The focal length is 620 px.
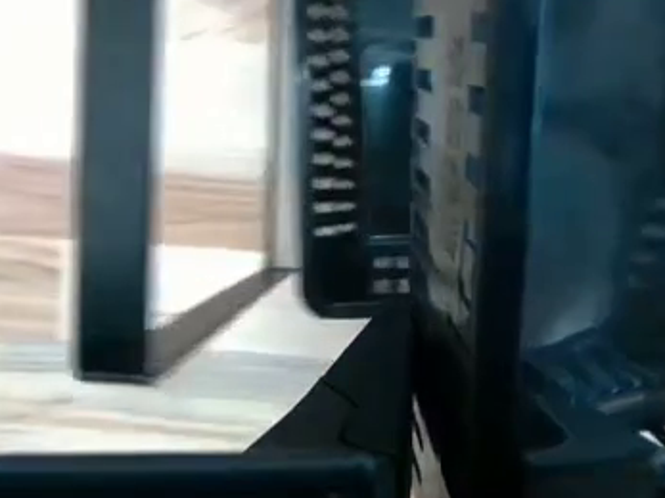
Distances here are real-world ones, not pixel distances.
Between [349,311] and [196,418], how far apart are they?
0.469ft

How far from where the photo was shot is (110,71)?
8.8 centimetres

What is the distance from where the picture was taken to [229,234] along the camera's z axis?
27.2 cm

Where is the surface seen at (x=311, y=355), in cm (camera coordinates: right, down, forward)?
(-0.9, 4.6, 27.3)

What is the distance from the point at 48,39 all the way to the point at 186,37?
0.061 meters

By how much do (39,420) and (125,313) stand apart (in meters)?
0.228

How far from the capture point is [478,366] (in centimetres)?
7.0

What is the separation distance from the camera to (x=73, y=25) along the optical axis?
0.270 metres

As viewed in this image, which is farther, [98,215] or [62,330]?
[62,330]

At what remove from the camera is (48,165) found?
27.5cm

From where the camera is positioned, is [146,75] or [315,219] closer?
[146,75]

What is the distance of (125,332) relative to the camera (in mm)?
92

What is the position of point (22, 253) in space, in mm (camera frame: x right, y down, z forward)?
(-138, 2, 279)

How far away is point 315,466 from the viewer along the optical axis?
0.117 ft

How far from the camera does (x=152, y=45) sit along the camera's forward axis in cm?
8.8

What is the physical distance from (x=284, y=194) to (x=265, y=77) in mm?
51

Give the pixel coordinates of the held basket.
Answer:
(600, 159)

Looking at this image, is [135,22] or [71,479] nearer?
[71,479]
